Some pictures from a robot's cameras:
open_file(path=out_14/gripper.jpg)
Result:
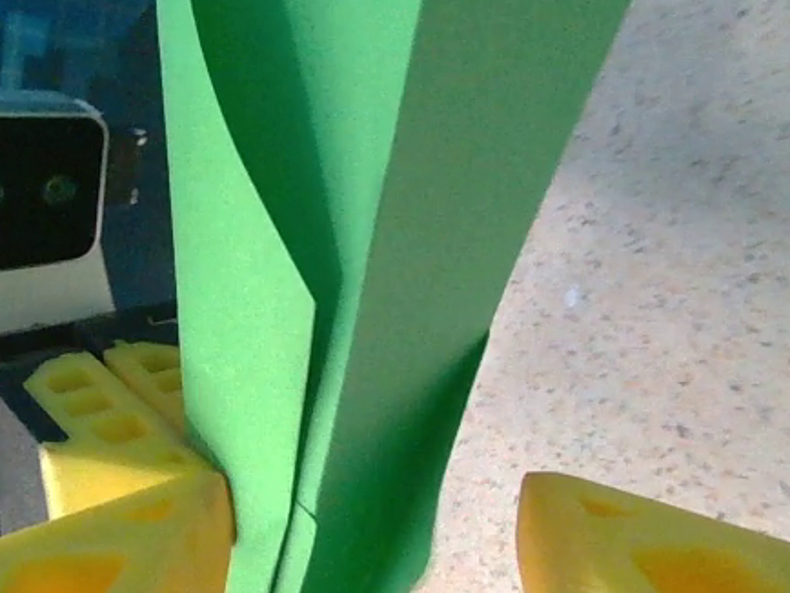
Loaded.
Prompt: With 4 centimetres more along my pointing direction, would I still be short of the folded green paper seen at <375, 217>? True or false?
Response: false

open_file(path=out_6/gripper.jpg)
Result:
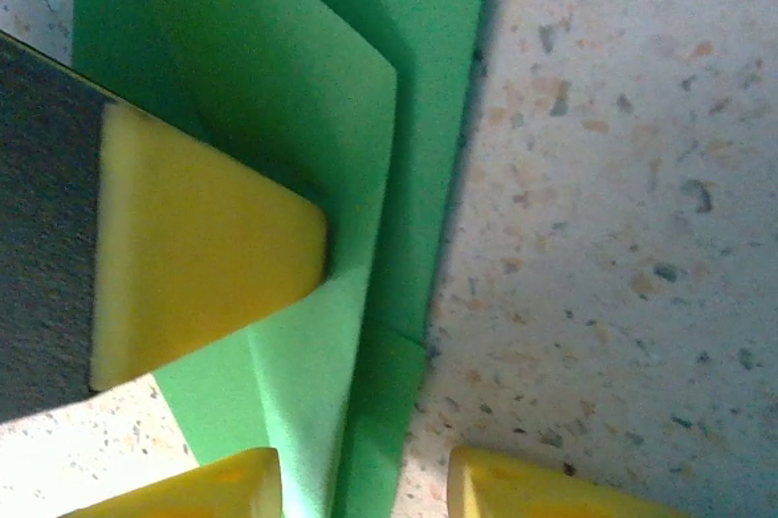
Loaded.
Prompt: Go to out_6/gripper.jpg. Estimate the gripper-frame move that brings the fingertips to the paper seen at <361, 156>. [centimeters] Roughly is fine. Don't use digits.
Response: zero centimetres to the left / five centimetres up / two centimetres forward

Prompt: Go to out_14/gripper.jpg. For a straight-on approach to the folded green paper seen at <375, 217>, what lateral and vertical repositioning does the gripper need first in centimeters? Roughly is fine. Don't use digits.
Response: zero centimetres to the right / three centimetres up

